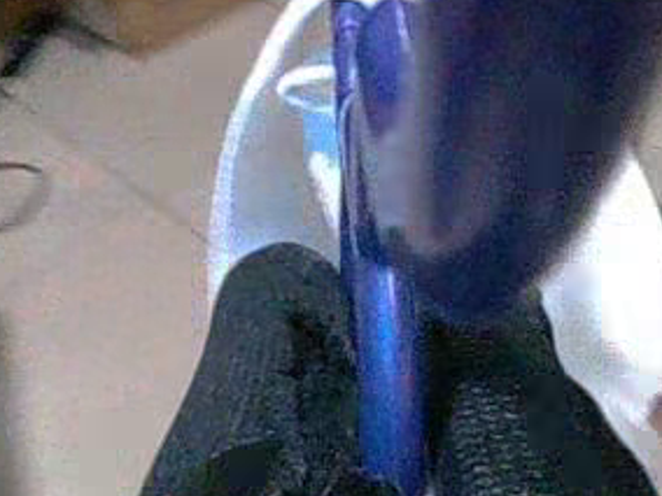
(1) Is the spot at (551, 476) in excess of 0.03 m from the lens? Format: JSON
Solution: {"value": true}
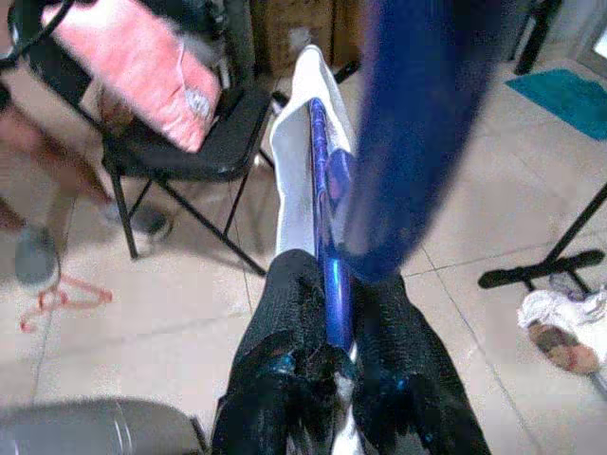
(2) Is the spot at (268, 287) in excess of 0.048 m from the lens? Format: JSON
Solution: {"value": true}
